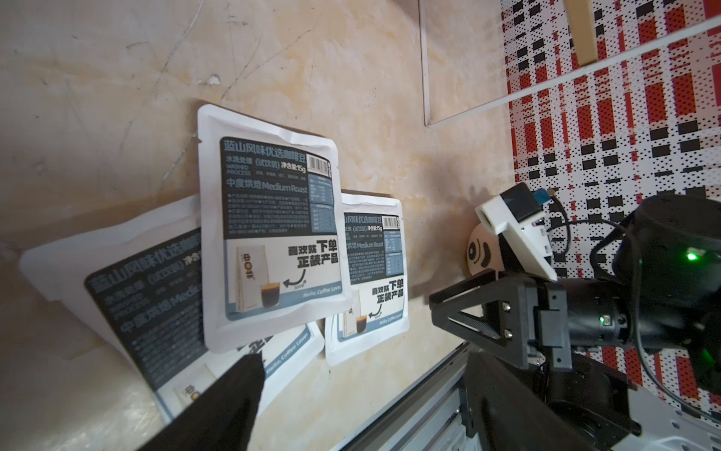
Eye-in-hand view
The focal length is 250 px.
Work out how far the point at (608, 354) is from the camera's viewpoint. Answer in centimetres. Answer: Around 52.8 cm.
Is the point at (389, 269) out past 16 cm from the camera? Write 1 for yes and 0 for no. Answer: 1
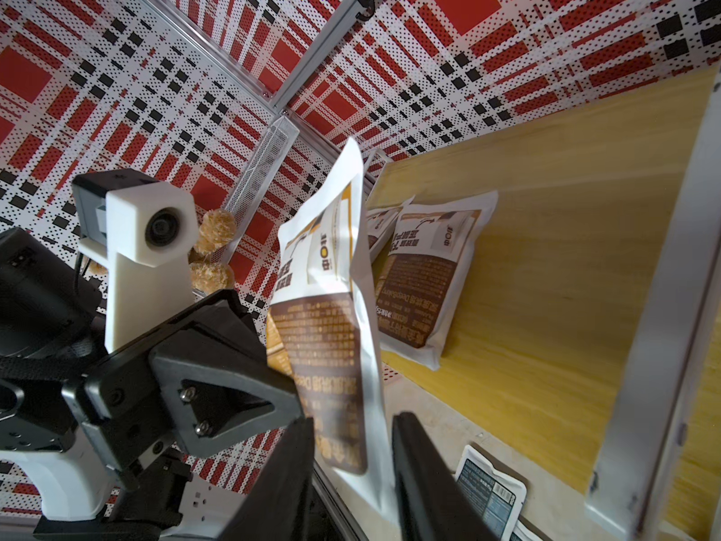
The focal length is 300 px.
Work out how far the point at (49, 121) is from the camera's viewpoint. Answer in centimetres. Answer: Around 57.1 cm.
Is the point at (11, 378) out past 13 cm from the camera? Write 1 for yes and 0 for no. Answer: 1
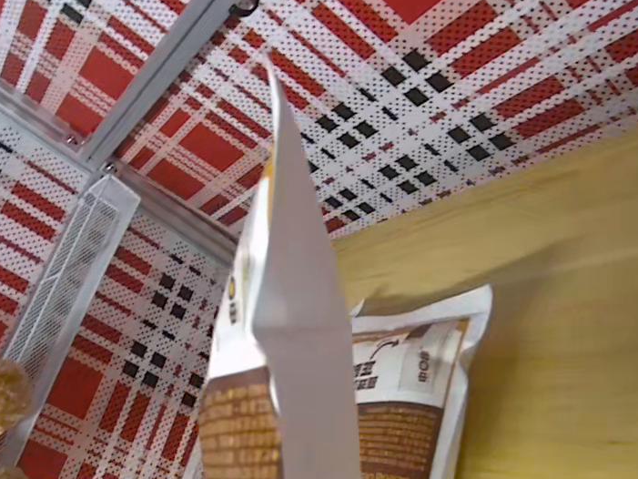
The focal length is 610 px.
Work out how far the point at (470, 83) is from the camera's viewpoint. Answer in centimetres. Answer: Around 64.3 cm.
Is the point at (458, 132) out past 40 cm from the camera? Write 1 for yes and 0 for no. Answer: 1
